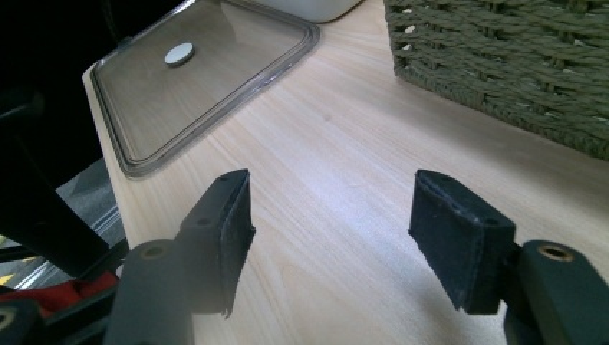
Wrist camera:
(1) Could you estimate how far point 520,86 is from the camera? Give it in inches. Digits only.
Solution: 5.4
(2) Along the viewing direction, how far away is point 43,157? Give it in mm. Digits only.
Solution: 1218
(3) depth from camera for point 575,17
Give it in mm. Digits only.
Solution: 105
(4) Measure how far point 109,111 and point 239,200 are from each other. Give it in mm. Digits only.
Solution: 310
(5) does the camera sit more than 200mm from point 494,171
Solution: No
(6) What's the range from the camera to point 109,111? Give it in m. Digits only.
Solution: 0.324
